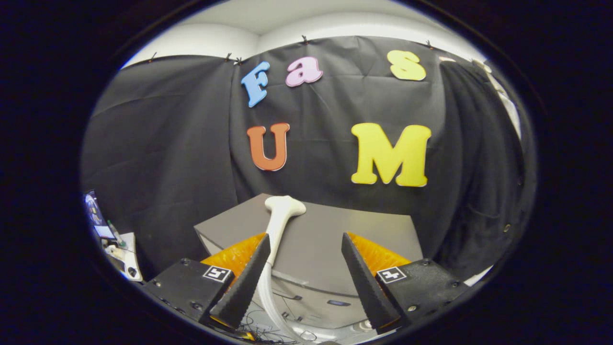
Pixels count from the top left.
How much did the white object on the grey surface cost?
I can't tell its price from what I see.
Which one's further back, the point at (282, 211) or the point at (382, 251)?
The point at (282, 211).
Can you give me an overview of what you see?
I see a grey surface with a white, long-handled object on it, between my two gripper fingers. Behind it hangs a black curtain decorated with colourful letters: a blue F, a pink a, a yellow-green s, a red-orange U and a yellow M.
Quick check: how far is the point at (291, 114) from the point at (282, 211), in centimeters?
59.0cm.
Between the grey worktop at (335, 235) and the point at (400, 183), which is further from where the shot was taken?
The point at (400, 183).
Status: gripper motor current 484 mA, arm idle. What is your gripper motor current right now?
484 mA.
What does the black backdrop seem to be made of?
It seems to be made of fabric.
